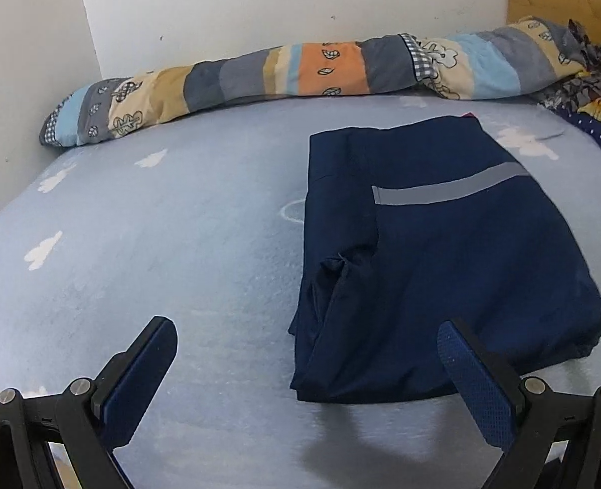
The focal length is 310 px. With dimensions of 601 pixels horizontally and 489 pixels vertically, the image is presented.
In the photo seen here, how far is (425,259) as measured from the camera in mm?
240

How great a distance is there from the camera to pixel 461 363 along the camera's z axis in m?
0.087

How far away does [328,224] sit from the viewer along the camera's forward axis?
25.1 centimetres

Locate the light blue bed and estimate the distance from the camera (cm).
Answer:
(150, 245), 35.5 cm

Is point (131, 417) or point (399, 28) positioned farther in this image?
point (399, 28)

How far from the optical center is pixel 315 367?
0.181m

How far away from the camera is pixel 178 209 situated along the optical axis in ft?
1.341

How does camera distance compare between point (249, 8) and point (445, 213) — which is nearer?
point (445, 213)

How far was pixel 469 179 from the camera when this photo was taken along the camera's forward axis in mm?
291

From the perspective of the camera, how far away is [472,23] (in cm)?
95.3

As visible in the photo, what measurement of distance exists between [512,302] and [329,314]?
0.435 feet

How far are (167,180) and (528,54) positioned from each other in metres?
0.902

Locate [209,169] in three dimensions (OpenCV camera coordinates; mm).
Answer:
(-152, -124, 493)

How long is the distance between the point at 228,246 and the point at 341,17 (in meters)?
1.160

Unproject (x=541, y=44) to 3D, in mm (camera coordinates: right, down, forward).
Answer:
(633, -516, 495)

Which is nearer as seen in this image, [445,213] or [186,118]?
[445,213]

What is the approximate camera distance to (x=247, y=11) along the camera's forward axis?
0.979 meters

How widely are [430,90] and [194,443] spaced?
2.894 ft
